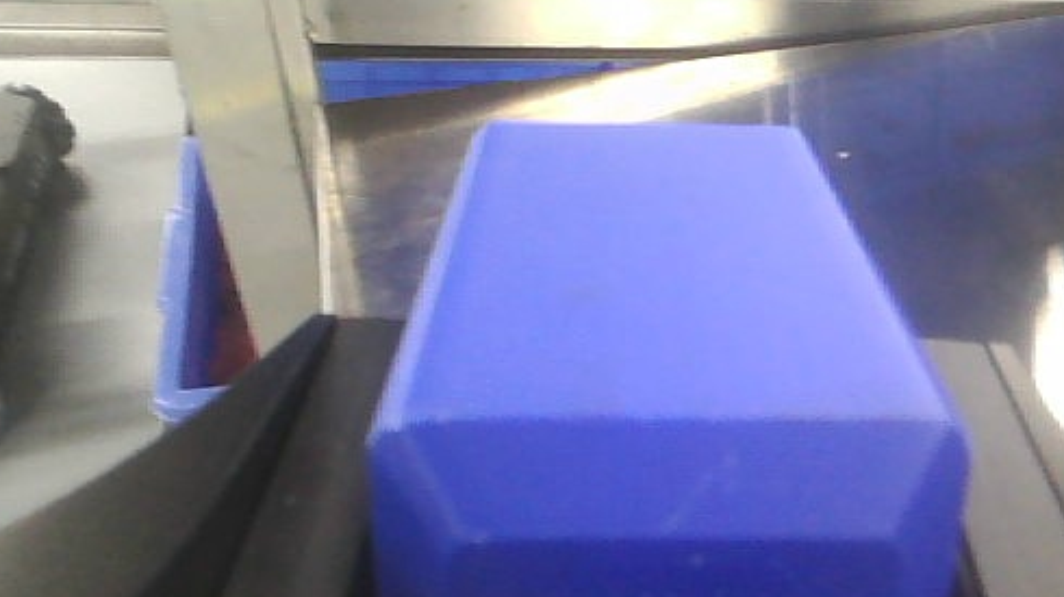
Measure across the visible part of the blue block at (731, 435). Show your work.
Actual size ≈ 4.1 cm
Opposite edges: (374, 432), (963, 437)
Apparent size = √((963 − 374)² + (437 − 432)²) = 589 px
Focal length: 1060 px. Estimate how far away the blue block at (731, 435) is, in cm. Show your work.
Distance = focal length × actual size ÷ apparent size = 1060 × 4.1 ÷ 589 = 7.4 cm
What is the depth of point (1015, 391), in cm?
10.2
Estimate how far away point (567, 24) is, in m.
0.576
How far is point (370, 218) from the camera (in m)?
0.479
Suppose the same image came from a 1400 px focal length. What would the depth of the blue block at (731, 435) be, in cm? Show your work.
Distance = focal length × actual size ÷ apparent size = 1400 × 4.1 ÷ 589 = 9.7 cm
